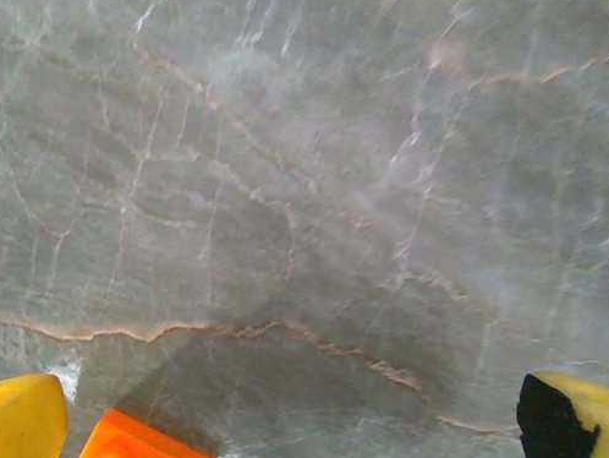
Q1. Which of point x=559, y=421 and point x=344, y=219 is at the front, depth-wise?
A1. Point x=559, y=421

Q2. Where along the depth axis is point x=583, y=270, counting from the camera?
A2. ~5.3in

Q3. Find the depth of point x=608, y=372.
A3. ~5.3in

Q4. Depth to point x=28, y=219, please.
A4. ~4.8in

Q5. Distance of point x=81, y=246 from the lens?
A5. ~4.9in

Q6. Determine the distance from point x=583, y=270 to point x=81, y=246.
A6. ~5.3in

